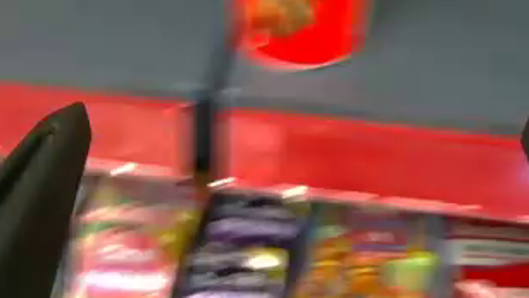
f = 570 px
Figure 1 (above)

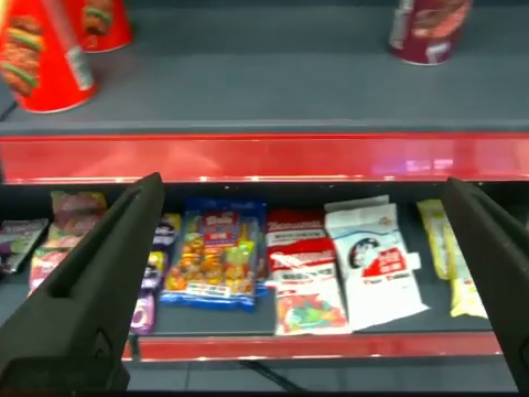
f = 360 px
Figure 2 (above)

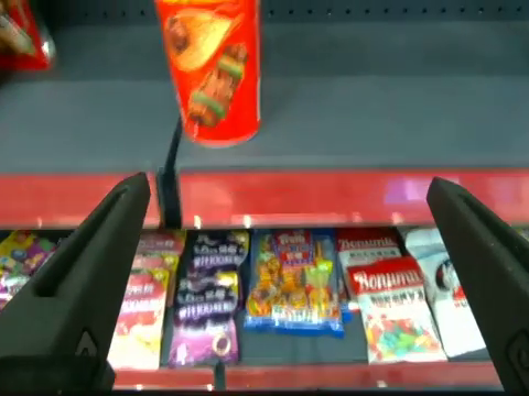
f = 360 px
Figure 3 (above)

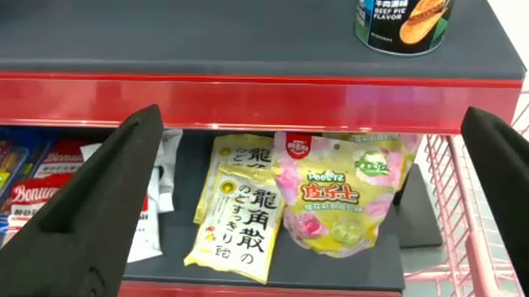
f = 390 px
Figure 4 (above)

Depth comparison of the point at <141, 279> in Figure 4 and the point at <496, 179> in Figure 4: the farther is the point at <141, 279> in Figure 4.
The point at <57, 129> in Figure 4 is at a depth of 80.1 cm.
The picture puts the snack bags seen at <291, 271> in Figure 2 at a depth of 63.2 cm.
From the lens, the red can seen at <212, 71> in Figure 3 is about 24.4 cm away.
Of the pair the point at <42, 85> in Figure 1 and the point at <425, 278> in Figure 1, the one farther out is the point at <425, 278> in Figure 1.
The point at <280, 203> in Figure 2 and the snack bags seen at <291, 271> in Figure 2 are 18.5 cm apart.
